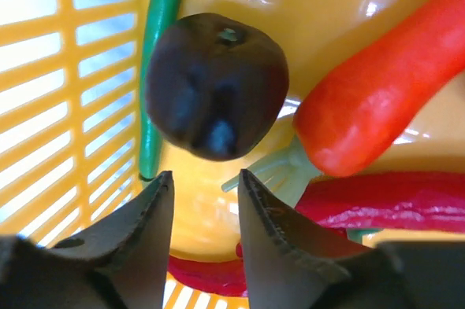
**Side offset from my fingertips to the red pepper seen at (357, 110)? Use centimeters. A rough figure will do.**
Right 6 cm

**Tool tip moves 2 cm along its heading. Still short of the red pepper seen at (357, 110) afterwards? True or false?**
False

